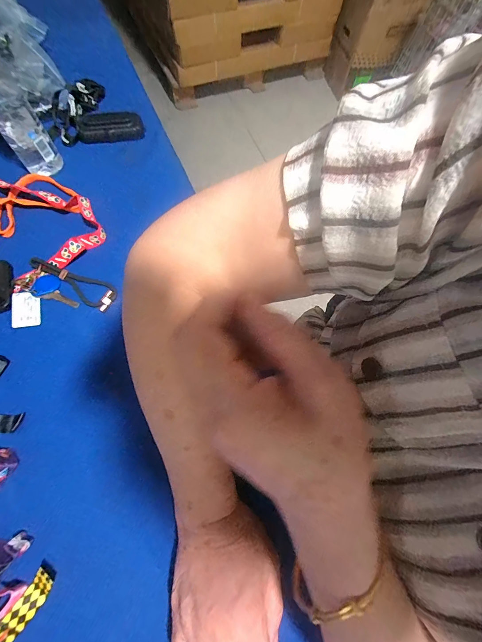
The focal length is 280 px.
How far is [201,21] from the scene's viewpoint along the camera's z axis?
1431mm

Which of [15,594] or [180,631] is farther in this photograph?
[15,594]

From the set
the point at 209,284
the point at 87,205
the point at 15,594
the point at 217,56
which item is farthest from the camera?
the point at 217,56

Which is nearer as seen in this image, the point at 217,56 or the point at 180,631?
the point at 180,631

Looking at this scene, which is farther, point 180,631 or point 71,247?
point 71,247

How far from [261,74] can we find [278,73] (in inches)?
5.76

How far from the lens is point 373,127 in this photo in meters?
0.122

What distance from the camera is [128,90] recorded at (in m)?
0.560

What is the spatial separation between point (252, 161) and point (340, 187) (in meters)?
1.673

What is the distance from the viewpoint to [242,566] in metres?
0.239

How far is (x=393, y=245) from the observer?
5.16 inches

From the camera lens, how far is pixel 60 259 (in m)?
0.395

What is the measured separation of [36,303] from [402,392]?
427mm

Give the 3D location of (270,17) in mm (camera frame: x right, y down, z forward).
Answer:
(160, -1680, 1559)

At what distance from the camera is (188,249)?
0.622 feet

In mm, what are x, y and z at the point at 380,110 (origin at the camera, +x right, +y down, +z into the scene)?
(62, -94, 125)

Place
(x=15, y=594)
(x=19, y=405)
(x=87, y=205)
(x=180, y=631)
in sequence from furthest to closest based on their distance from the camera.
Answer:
(x=87, y=205) → (x=19, y=405) → (x=15, y=594) → (x=180, y=631)

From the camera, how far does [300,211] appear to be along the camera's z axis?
146 millimetres

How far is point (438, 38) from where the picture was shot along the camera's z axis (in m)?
1.469

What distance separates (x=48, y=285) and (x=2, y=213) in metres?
0.159

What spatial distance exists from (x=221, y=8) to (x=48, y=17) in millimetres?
1350

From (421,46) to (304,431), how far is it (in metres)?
2.341

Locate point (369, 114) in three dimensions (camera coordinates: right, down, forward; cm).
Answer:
(5.7, -9.2, 12.5)
